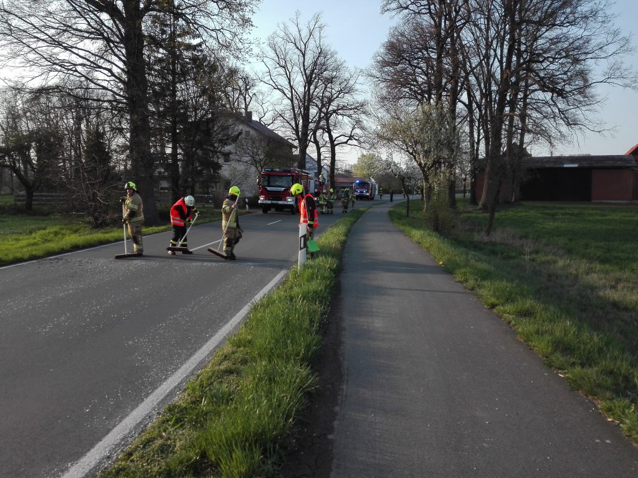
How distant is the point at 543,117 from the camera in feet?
89.5

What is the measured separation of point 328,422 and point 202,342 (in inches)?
89.6

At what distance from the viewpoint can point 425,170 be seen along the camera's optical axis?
23562 mm

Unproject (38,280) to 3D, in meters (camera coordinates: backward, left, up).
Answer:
(-8.73, 4.99, -0.74)

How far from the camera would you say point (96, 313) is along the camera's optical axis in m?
6.55

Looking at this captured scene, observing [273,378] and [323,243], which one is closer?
[273,378]

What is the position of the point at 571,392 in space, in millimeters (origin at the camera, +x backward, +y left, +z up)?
(-4254, -2186, -1332)

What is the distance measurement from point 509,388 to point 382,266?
6.64 m

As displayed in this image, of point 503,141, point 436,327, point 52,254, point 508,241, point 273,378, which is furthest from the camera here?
point 503,141

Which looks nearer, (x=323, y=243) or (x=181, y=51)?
(x=323, y=243)

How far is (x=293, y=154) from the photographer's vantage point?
46750 mm

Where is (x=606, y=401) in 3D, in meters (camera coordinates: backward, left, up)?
(-3.94, -2.31, -1.30)

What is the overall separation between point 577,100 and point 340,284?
23660 mm

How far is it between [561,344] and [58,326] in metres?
5.81

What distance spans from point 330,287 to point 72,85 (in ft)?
58.3

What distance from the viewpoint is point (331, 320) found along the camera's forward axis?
6.44 metres

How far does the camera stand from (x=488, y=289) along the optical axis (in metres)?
8.02

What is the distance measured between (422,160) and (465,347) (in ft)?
64.7

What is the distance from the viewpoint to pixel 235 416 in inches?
130

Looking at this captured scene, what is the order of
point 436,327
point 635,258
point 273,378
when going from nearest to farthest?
point 273,378 → point 436,327 → point 635,258

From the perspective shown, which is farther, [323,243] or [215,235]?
[215,235]

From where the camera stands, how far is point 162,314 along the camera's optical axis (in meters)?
6.56

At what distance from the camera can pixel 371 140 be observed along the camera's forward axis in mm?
31609
